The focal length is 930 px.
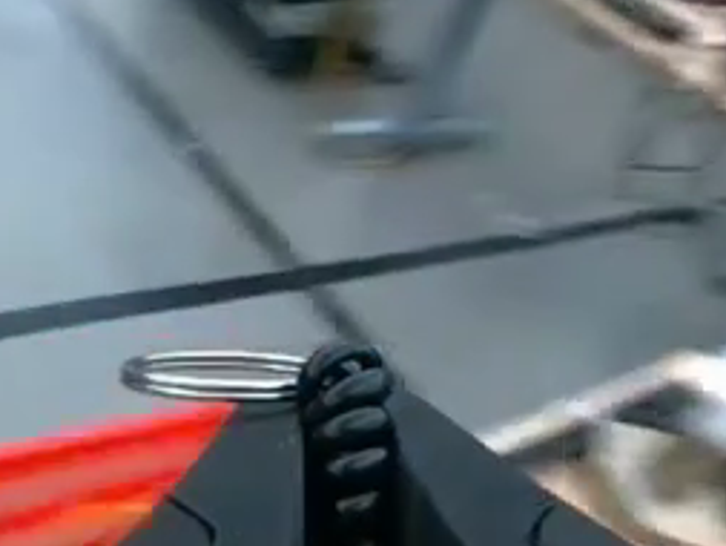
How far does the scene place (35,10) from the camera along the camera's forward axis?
2.842m

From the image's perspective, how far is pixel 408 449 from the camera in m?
0.088

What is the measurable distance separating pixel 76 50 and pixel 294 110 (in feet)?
2.292

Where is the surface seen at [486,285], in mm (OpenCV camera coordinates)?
(321, 34, 2557)

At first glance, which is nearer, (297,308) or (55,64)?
(297,308)

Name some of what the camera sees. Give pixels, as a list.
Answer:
- black coiled band (337, 466)

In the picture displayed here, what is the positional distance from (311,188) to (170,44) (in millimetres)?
803

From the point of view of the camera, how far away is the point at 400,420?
0.094 meters

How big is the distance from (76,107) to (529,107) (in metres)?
1.857

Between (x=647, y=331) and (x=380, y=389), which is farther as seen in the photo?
(x=647, y=331)

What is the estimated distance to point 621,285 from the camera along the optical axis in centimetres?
283.9

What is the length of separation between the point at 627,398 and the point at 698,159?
3.256 metres

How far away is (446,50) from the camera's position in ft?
9.356

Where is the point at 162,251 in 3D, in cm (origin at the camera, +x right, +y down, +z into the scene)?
(-47.3, -5.1, 213.4)

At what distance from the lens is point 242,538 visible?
0.068 metres

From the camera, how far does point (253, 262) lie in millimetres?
2226

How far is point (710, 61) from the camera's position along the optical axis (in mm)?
1979

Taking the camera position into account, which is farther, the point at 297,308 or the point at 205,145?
the point at 205,145
